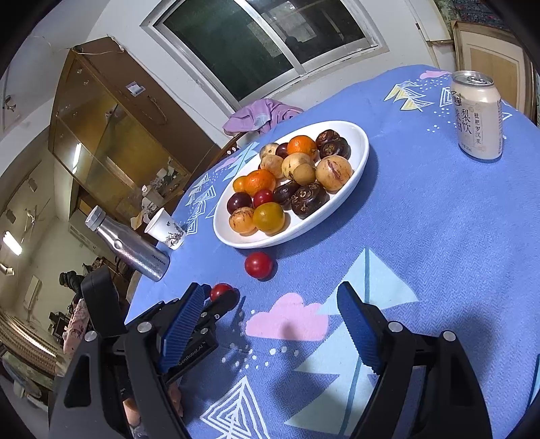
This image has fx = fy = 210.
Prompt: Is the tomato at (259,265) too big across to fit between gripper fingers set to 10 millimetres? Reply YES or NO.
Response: YES

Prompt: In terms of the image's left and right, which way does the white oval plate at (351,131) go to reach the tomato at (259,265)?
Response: left

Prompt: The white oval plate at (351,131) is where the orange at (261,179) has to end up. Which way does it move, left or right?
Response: right

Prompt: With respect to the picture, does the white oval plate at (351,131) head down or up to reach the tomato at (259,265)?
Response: down

